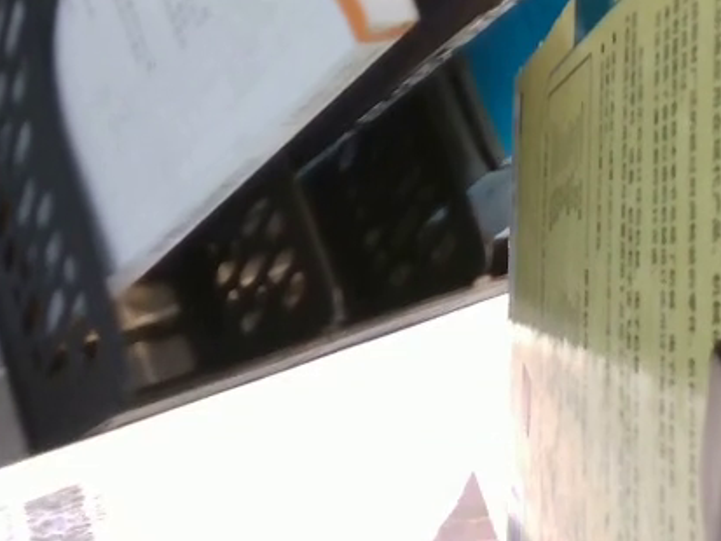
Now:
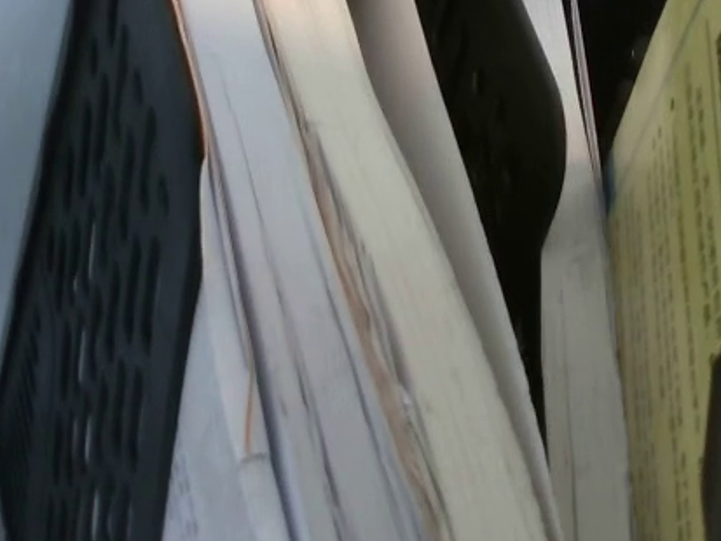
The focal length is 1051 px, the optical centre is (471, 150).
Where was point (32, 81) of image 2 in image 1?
out of view
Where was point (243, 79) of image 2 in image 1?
out of view
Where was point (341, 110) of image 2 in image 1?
out of view
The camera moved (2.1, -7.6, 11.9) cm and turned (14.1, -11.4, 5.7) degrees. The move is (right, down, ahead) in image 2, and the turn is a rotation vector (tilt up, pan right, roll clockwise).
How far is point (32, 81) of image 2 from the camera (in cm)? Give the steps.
Same point in image 1: out of view, so can't triangulate
Depth by eye ~ 28.1 cm
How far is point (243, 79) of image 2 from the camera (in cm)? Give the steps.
Same point in image 1: out of view, so can't triangulate
Depth by eye ~ 19.1 cm
